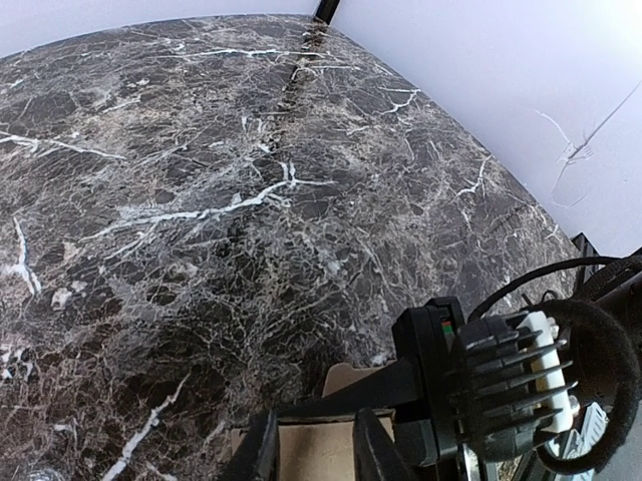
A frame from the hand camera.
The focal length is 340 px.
Pixel column 270, row 71 sits 41.6 centimetres from the camera.
Looking at pixel column 330, row 20 and pixel column 245, row 448, the one further back is pixel column 330, row 20.
Between pixel column 342, row 275 and pixel column 502, row 351, the one that lies farther from the camera is pixel column 342, row 275.
The camera sees pixel column 270, row 77 at a depth of 40.6 centimetres.
As far as I can tell, pixel column 79, row 120 is 26.2 centimetres from the camera.
The straight-line distance between pixel column 342, row 275 and pixel column 330, row 20 is 69.1 centimetres.
